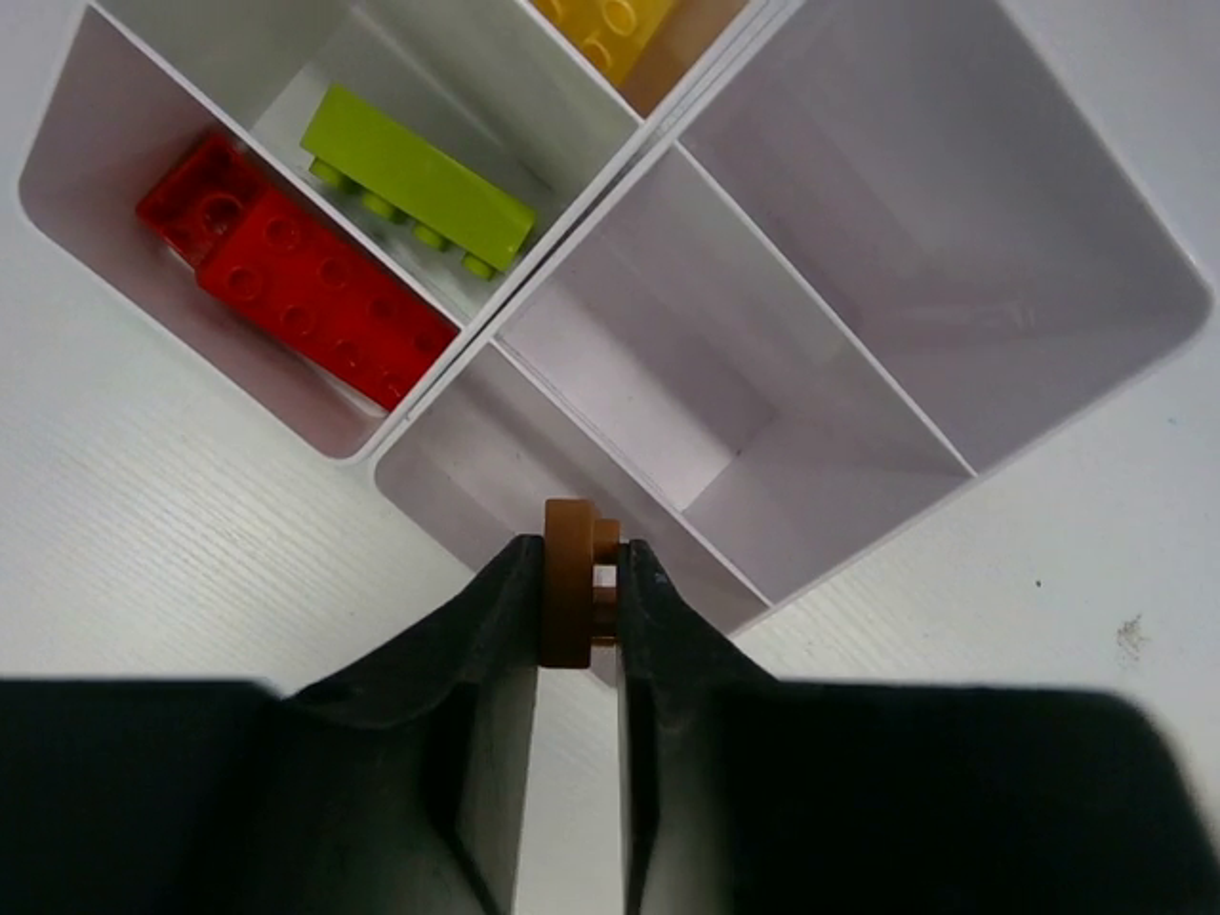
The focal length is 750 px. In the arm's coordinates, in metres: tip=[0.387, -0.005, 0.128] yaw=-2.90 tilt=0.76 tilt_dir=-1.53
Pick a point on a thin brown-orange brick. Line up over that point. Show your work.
Thin brown-orange brick: pixel (567, 591)
Where the gripper would land: (574, 554)
Offset right in the image ≈ -0.004 m
Offset up in the image ≈ -0.003 m
Image right, in the arm's axes = (cos(yaw), sin(yaw)) = (cos(-2.90), sin(-2.90)) = (-0.971, -0.239)
Image up, in the arm's axes = (-sin(yaw), cos(yaw)) = (0.239, -0.971)
Move = offset right × image right + offset up × image up = -0.004 × (-0.971, -0.239) + (-0.003) × (0.239, -0.971) = (0.003, 0.004) m
Target = tip + move = (0.387, -0.005) + (0.003, 0.004) = (0.390, -0.001) m
Length of the move = √(0.003² + 0.004²) = 0.005 m
Lined up to begin with (within 0.02 m)? 0.005 < 0.02, so yes
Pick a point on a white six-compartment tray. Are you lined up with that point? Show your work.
White six-compartment tray: pixel (1182, 305)
Where the gripper would land: (574, 554)
Offset right in the image ≈ 0.109 m
Offset up in the image ≈ 0.049 m
Image right, in the arm's axes = (cos(yaw), sin(yaw)) = (cos(-2.90), sin(-2.90)) = (-0.971, -0.239)
Image up, in the arm's axes = (-sin(yaw), cos(yaw)) = (0.239, -0.971)
Move = offset right × image right + offset up × image up = 0.109 × (-0.971, -0.239) + 0.049 × (0.239, -0.971) = (-0.094, -0.074) m
Target = tip + move = (0.387, -0.005) + (-0.094, -0.074) = (0.293, -0.079) m
Length of the move = √((-0.094)² + (-0.074)²) = 0.120 m
Lined up (within 0.02 m)? 0.120 ≥ 0.02, so no
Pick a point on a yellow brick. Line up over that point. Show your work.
Yellow brick: pixel (607, 29)
Where the gripper would land: (574, 554)
Offset right in the image ≈ 0.013 m
Offset up in the image ≈ 0.114 m
Image right, in the arm's axes = (cos(yaw), sin(yaw)) = (cos(-2.90), sin(-2.90)) = (-0.971, -0.239)
Image up, in the arm's axes = (-sin(yaw), cos(yaw)) = (0.239, -0.971)
Move = offset right × image right + offset up × image up = 0.013 × (-0.971, -0.239) + 0.114 × (0.239, -0.971) = (0.015, -0.114) m
Target = tip + move = (0.387, -0.005) + (0.015, -0.114) = (0.402, -0.119) m
Length of the move = √(0.015² + (-0.114)²) = 0.115 m
Lined up to begin with (within 0.02 m)? 0.115 ≥ 0.02, so no
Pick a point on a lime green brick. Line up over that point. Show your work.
Lime green brick: pixel (416, 182)
Where the gripper would land: (574, 554)
Offset right in the image ≈ -0.032 m
Offset up in the image ≈ 0.086 m
Image right, in the arm's axes = (cos(yaw), sin(yaw)) = (cos(-2.90), sin(-2.90)) = (-0.971, -0.239)
Image up, in the arm's axes = (-sin(yaw), cos(yaw)) = (0.239, -0.971)
Move = offset right × image right + offset up × image up = -0.032 × (-0.971, -0.239) + 0.086 × (0.239, -0.971) = (0.052, -0.076) m
Target = tip + move = (0.387, -0.005) + (0.052, -0.076) = (0.439, -0.081) m
Length of the move = √(0.052² + (-0.076)²) = 0.092 m
Lined up to begin with (within 0.02 m)? 0.092 ≥ 0.02, so no
